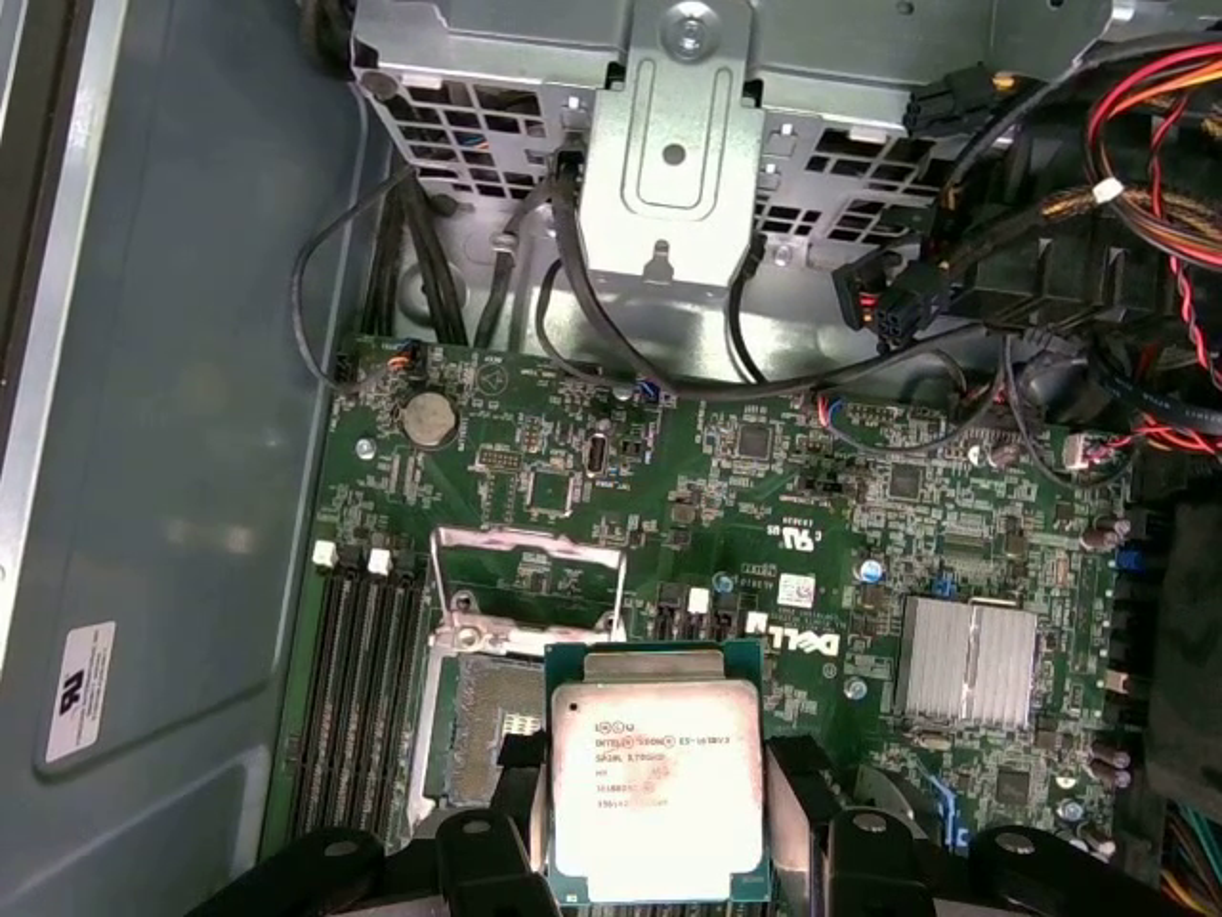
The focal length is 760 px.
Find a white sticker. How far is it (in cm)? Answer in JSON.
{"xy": [79, 692], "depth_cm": 17.5}
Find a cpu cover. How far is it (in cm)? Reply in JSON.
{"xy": [529, 541], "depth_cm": 28.5}
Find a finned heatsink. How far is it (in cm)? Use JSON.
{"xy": [972, 660], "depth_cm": 27.1}
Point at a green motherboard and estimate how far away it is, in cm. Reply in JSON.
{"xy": [764, 480], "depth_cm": 28.5}
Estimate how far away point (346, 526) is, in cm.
28.7
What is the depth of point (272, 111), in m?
0.220
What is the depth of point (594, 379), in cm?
28.6
